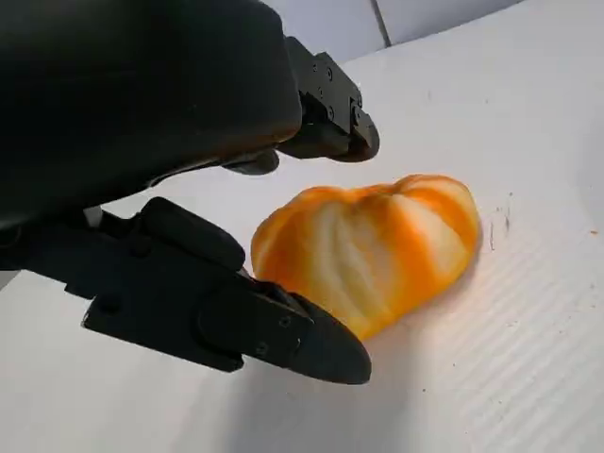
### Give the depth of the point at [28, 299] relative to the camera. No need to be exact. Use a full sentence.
Looking through the camera, the point at [28, 299] is about 38 cm away.

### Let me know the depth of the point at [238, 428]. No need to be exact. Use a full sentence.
From where the picture was taken, the point at [238, 428] is about 15 cm away.

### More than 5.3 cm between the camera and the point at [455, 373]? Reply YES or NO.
YES

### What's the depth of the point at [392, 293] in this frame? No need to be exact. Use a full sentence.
The point at [392, 293] has a depth from the camera of 14 cm.

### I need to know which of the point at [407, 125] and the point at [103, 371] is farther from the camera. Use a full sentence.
Between the point at [407, 125] and the point at [103, 371], the object deeper in the scene is the point at [407, 125].

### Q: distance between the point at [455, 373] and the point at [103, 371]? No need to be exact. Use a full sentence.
As the crow flies, the point at [455, 373] to the point at [103, 371] is 21 cm.

